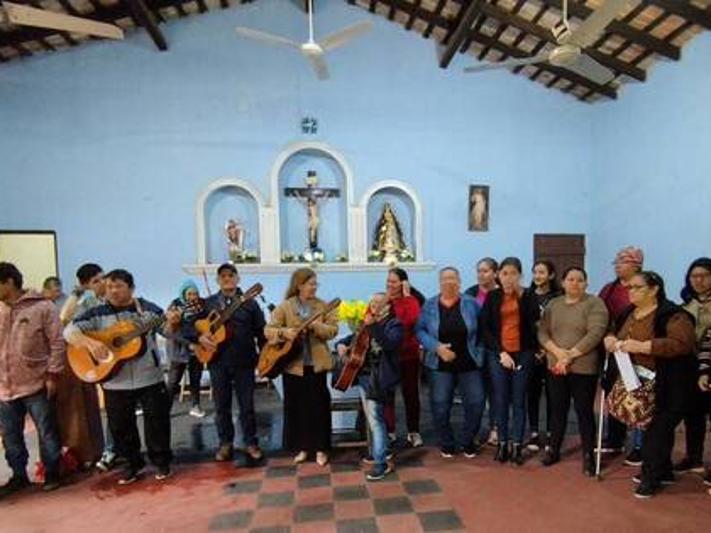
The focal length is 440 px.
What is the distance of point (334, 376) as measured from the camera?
324 centimetres

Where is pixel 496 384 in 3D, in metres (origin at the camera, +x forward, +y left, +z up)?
(3.14, -1.04, -0.86)

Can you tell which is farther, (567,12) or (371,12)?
(371,12)

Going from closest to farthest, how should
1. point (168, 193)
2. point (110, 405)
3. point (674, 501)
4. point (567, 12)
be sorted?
1. point (674, 501)
2. point (110, 405)
3. point (567, 12)
4. point (168, 193)

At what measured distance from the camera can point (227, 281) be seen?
10.9 feet

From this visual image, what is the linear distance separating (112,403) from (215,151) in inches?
165

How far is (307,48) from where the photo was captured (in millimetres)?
4295

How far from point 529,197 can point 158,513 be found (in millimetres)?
6229

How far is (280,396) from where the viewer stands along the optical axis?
16.7 ft

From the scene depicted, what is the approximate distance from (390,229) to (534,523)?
4.72 m

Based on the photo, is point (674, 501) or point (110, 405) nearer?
point (674, 501)

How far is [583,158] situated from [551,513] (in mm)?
5940

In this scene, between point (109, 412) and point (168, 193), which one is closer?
point (109, 412)

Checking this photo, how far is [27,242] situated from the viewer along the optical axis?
21.7 ft

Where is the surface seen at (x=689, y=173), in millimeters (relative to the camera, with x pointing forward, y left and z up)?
(4895, -3944, 1097)

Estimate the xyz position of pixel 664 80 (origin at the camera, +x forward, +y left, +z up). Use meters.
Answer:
(5.22, -3.87, 2.33)

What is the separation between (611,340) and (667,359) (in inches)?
12.1

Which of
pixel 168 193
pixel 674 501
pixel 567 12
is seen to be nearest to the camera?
pixel 674 501

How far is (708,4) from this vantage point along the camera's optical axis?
168 inches

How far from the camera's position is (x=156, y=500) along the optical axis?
2933 mm

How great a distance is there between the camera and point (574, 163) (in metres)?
6.82

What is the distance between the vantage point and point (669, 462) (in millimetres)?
2695

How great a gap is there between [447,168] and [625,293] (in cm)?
391
